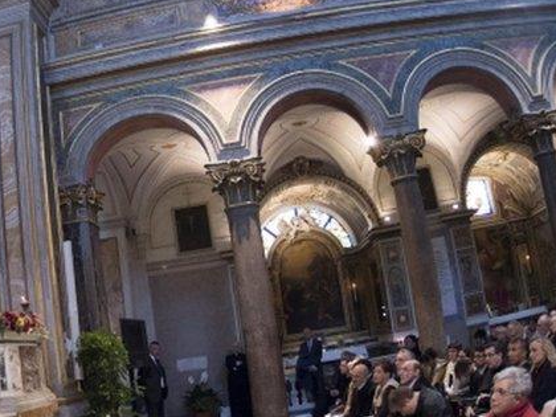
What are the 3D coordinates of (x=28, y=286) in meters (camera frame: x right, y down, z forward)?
(-3.47, 1.09, 9.25)

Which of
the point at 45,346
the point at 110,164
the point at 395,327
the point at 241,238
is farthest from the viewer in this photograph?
the point at 395,327

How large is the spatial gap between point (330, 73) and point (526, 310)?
880 cm

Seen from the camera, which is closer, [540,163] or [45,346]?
[45,346]

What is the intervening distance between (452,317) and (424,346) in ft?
18.6

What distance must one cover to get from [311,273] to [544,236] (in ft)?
18.6

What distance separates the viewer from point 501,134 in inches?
667

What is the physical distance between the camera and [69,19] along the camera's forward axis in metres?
11.3

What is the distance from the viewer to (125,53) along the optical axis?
11.0 meters

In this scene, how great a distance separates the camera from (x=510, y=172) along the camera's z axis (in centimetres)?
1883

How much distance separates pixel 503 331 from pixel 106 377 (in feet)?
19.2

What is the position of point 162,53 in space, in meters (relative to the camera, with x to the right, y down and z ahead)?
(-1.86, -2.45, 10.98)

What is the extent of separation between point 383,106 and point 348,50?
1.06 metres

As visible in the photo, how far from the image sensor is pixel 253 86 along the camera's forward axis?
36.5 feet

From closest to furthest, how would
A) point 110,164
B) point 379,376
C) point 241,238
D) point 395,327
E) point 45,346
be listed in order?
point 379,376 < point 45,346 < point 241,238 < point 110,164 < point 395,327

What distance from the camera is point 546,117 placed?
1174cm

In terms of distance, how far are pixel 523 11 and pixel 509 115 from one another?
1666 millimetres

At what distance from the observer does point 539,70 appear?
11.9 meters

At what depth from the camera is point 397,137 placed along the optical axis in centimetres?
1116

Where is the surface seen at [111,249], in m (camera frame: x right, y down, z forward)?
(-3.57, 0.88, 14.57)

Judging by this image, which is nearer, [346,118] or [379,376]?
[379,376]

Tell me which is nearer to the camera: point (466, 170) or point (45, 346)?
point (45, 346)

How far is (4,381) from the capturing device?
6696 mm
